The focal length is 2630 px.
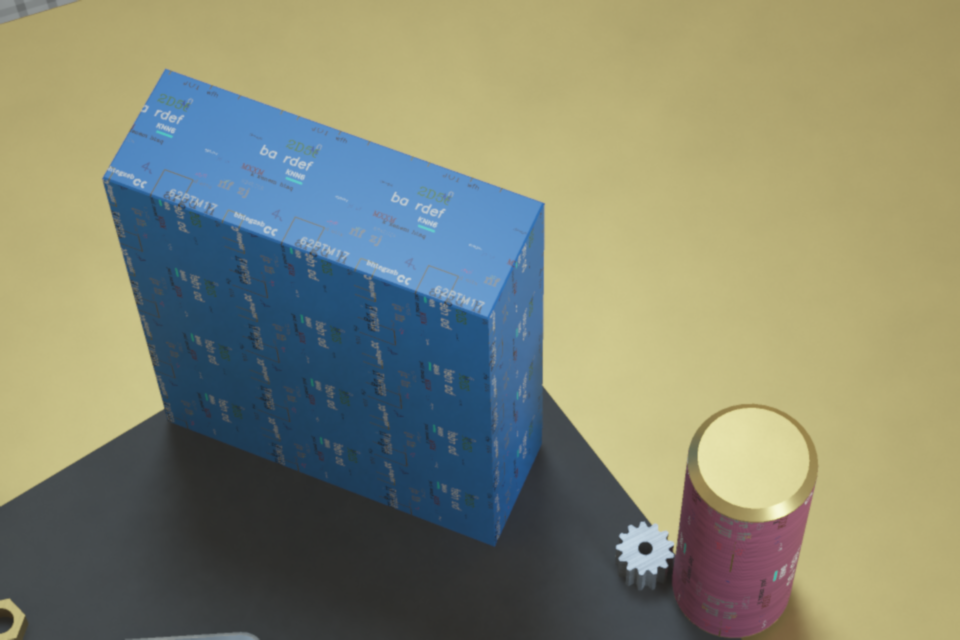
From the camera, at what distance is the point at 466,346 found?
1.031m

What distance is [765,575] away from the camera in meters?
1.108

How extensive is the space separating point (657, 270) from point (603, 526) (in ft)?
0.449

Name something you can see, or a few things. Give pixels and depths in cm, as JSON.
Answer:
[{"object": "box", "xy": [335, 302], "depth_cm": 104.5}, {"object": "can", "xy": [743, 519], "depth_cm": 105.6}]

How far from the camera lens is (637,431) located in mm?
1221

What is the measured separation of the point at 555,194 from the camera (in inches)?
50.49

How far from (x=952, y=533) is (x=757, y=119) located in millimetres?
236

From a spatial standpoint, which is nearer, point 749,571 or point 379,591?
point 749,571

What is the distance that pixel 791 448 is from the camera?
106.7cm

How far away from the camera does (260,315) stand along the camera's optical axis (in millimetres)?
1085

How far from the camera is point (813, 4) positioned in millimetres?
1334

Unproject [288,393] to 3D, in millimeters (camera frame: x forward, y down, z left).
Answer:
(1141, 32, 83)

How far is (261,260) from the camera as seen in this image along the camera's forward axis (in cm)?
104.0

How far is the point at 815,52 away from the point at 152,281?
1.292ft

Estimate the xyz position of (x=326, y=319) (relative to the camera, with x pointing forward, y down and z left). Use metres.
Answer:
(1.062, 0.000, 0.062)

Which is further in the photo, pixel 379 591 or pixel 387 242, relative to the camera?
pixel 379 591

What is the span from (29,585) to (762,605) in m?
0.329

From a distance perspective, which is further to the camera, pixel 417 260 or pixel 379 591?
pixel 379 591
